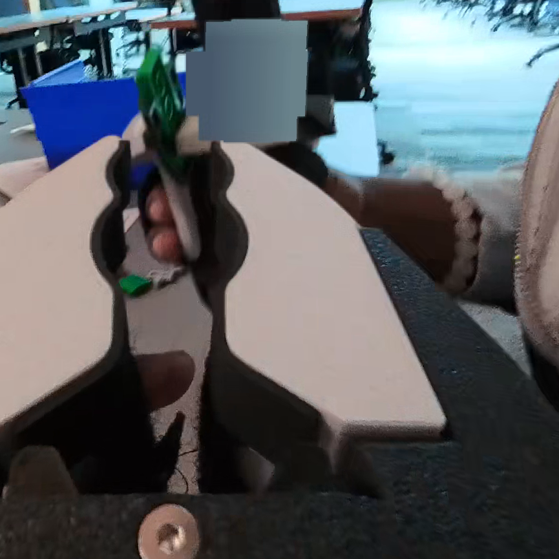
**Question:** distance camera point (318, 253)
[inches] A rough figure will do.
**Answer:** Roughly 4 inches from the viewpoint.

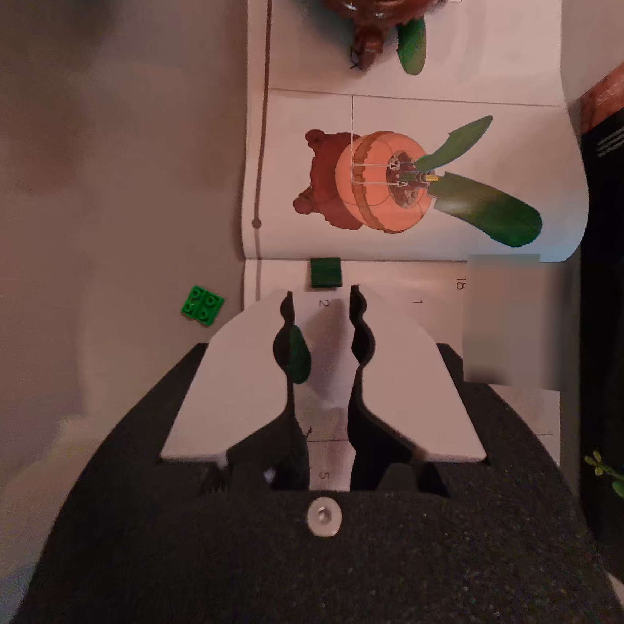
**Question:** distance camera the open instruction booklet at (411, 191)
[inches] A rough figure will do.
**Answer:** Roughly 6 inches from the viewpoint.

